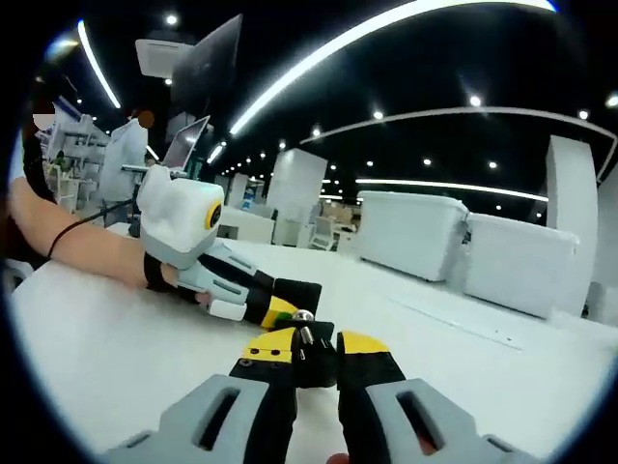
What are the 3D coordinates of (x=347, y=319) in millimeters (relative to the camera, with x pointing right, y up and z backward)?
(38, -116, -252)

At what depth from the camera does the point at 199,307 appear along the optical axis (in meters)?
0.18

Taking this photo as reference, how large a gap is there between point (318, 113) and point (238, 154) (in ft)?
8.26

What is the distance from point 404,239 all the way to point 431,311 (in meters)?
0.39

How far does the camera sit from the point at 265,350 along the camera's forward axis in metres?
0.08

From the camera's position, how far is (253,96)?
2806 millimetres

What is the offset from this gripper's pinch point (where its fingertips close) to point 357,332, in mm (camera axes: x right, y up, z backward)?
(36, -64, -94)

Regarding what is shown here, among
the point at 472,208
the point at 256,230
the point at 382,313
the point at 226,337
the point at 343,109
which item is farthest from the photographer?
the point at 472,208

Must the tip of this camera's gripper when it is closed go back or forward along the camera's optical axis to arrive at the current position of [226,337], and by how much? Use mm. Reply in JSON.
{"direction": "forward", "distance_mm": 24}

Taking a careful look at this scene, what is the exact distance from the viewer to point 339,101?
2925mm

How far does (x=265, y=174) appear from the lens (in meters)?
4.92

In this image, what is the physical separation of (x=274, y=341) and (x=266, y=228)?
2.09m

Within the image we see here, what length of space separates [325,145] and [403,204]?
453.0 cm

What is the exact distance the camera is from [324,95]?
283.3 centimetres

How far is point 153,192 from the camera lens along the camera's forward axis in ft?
0.40

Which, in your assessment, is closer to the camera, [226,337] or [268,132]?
[226,337]

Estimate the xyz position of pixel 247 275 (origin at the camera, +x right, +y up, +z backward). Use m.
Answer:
(-0.072, -0.044, -0.197)

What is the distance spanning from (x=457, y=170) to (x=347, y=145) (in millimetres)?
2681

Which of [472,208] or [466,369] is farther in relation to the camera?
[472,208]

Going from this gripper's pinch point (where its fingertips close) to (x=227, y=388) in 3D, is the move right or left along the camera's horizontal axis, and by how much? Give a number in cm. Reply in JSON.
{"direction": "left", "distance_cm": 4.2}

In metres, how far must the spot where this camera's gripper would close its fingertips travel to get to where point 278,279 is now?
0.09

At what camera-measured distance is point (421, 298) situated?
40.1cm

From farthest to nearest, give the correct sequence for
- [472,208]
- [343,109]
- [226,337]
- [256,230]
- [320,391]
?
[472,208], [343,109], [256,230], [226,337], [320,391]

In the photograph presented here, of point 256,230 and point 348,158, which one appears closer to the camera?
point 256,230

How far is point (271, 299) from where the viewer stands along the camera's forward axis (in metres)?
0.18

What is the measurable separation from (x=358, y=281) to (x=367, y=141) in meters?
4.36

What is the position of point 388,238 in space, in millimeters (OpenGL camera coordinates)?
(262, -21, -728)
